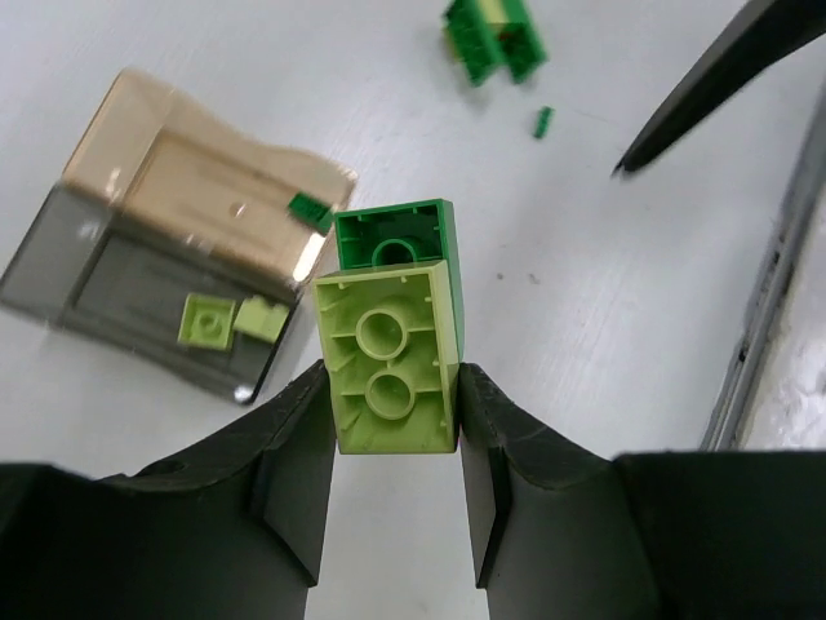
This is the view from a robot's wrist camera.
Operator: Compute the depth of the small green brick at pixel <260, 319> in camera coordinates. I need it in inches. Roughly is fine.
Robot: 13 inches.
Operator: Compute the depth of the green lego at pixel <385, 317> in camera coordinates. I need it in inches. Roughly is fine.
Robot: 5 inches.
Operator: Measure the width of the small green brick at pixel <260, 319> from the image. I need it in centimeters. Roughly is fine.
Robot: 3 centimeters.
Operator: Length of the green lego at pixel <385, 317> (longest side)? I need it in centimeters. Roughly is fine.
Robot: 5 centimeters.
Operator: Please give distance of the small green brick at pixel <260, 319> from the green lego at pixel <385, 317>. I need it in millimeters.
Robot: 226 millimeters.
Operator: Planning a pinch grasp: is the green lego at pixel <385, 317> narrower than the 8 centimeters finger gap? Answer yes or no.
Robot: Yes.
